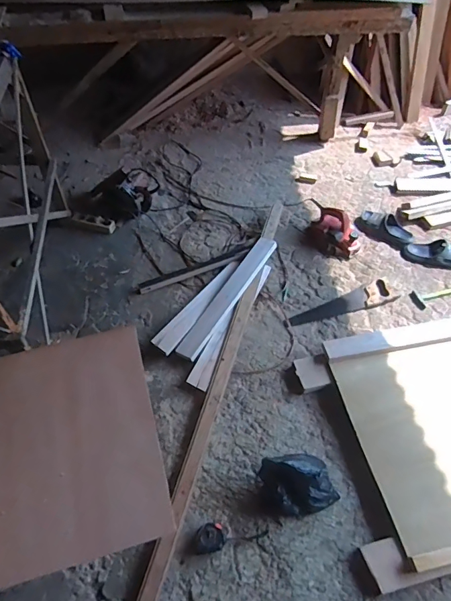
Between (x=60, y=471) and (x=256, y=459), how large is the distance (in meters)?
0.644

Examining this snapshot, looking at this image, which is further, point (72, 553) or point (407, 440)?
point (407, 440)

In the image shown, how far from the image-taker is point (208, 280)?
1.798 metres

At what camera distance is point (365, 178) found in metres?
2.278

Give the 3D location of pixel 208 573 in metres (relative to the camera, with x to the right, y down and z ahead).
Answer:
(-0.048, 0.760, 1.178)

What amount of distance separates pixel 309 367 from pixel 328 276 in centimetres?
48.8

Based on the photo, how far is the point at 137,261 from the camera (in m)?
1.860

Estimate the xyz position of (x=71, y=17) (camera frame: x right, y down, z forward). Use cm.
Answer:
(-67.0, -123.1, 184.2)

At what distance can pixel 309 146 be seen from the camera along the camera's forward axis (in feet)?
7.998

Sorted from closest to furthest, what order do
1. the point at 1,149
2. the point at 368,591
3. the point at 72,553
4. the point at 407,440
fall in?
the point at 72,553
the point at 368,591
the point at 407,440
the point at 1,149

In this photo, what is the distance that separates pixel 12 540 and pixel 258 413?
0.820m

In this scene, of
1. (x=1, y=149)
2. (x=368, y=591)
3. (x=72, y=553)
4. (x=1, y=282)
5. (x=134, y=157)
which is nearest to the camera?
(x=72, y=553)

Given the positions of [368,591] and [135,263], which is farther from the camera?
[135,263]

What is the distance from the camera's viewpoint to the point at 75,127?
230.9cm

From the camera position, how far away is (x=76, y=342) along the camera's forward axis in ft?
3.848

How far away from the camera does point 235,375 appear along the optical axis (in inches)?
61.15

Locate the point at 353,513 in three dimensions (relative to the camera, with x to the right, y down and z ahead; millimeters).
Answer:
(386, 643, 1278)

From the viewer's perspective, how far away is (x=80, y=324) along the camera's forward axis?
1.658 m

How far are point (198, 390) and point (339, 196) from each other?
4.310ft

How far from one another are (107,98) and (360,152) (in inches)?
56.92

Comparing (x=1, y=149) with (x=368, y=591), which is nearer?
(x=368, y=591)

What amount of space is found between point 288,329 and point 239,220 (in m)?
0.647

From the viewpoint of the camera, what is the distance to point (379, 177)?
89.80 inches
